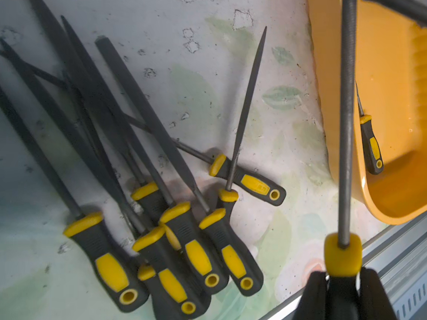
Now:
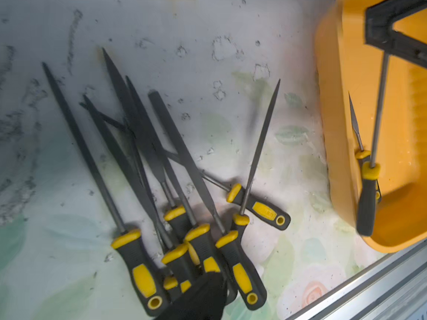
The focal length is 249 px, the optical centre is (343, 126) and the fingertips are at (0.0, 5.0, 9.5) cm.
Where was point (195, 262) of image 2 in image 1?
[175, 247]
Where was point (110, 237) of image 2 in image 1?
[61, 223]
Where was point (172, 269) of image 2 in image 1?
[147, 256]
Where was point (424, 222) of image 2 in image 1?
out of view
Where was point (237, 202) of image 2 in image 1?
[222, 176]
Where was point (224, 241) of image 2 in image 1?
[209, 220]
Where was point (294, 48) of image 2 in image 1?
out of view
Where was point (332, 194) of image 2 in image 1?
[331, 164]
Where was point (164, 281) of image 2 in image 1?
[138, 271]
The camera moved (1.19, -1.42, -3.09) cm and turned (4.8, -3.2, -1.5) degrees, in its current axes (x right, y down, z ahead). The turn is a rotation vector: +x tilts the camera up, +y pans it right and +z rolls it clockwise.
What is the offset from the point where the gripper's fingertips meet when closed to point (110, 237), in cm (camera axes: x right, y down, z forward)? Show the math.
Match in image 1: (61, 223)
Lens distortion: small
With the camera's turn undone = (61, 223) rotated by (-4.8, 3.2, 1.5) degrees = (80, 234)
Shift in x = 80 - 110 = -30 px
Pixels from centre = 80 - 343 = -263 px
Depth = (focal length · move right - pixels from centre · move ahead) / shift = (249 · 1.19 - (-263) · (-3.09)) / (-30) = (296.31 - 812.67) / (-30) = -516.36 / (-30) = 17.2 cm
Right of the camera ≈ -16.2 cm
Down from the camera ≈ 7.1 cm
Offset = (right, down, depth) - fingertips = (-16.2, 7.1, 17.2) - (0.0, 5.0, 9.5) = (-16.2, 2.1, 7.7) cm
Between the fingers? no
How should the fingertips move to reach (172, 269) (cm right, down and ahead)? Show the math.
Match in image 1: (147, 256)
Lens distortion: small
With the camera's turn undone = (147, 256) rotated by (-4.8, 3.2, 1.5) degrees = (157, 272)
Shift in x = 157 - 172 = -15 px
Pixels from centre = 157 - 343 = -186 px
Depth = (focal length · move right - pixels from centre · move ahead) / shift = (249 · 1.19 - (-186) · (-3.09)) / (-15) = (296.31 - 574.74) / (-15) = -278.43 / (-15) = 18.6 cm
Right of the camera ≈ -12.8 cm
Down from the camera ≈ 10.0 cm
Offset = (right, down, depth) - fingertips = (-12.8, 10.0, 18.6) - (0.0, 5.0, 9.5) = (-12.8, 5.0, 9.1) cm
Between the fingers? no
